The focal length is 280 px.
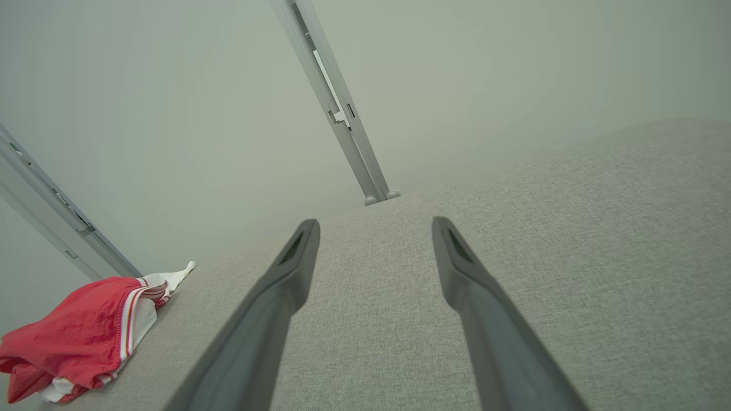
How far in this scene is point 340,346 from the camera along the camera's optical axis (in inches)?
10.21

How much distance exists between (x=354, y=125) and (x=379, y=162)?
0.119m

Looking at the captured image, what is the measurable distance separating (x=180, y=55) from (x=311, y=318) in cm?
75.4

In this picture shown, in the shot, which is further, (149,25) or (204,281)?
(149,25)

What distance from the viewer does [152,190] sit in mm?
909

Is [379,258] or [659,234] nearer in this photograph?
[659,234]

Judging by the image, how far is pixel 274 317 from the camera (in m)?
0.072

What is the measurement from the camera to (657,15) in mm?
545

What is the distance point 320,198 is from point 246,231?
304 millimetres

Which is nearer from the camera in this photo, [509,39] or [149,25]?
[509,39]

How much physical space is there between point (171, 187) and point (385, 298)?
898mm

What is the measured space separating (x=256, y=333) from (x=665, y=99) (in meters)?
0.945

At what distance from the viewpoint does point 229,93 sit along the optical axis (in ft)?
2.394

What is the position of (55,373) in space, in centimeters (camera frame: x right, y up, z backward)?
(-41.5, -22.5, -34.9)

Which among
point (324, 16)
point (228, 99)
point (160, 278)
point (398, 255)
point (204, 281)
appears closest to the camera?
point (398, 255)

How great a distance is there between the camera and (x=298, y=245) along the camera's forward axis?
0.315 feet

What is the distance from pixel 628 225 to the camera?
9.71 inches

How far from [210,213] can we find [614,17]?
1173 mm

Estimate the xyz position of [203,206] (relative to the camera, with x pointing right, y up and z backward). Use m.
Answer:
(-0.534, -0.006, -0.919)

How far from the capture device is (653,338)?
17.1 centimetres

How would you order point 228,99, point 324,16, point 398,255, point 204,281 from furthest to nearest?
point 228,99, point 324,16, point 204,281, point 398,255

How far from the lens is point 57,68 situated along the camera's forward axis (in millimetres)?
735

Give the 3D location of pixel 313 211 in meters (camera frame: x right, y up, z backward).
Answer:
(-0.162, -0.022, -0.882)
